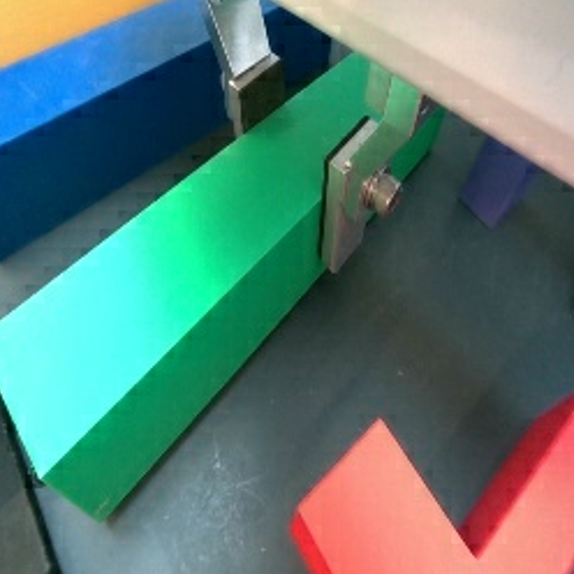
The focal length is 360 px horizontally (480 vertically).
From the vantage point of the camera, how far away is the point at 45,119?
0.442ft

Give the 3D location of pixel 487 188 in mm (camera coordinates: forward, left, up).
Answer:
(170, -94, 35)

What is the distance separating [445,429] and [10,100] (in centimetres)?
19.2

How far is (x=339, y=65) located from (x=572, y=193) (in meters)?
0.133

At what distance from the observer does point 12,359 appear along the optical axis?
9.8 centimetres

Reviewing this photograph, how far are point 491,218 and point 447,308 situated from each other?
4.7cm

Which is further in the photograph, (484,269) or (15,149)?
(484,269)

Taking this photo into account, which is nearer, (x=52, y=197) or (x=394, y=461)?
(x=394, y=461)

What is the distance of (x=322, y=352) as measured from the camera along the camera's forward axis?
0.142 m

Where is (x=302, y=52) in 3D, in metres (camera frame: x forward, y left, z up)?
(0.209, -0.009, 0.103)

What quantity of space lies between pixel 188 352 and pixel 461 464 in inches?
3.88

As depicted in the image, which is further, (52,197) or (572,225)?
(572,225)

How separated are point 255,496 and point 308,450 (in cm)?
2.2

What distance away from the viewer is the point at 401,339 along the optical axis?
148mm

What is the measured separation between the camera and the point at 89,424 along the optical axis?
9.1 cm

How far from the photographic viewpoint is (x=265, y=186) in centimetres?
13.3

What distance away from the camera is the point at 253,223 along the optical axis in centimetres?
12.5

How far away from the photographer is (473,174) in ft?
0.567

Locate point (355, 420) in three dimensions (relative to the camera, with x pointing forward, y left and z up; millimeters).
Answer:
(132, -25, -36)

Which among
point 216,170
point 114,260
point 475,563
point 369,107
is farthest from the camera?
point 369,107

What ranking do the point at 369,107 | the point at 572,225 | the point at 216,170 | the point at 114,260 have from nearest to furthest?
the point at 114,260, the point at 216,170, the point at 369,107, the point at 572,225

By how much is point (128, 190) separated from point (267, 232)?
8.7 cm

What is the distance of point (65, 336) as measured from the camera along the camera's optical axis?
10.2 centimetres
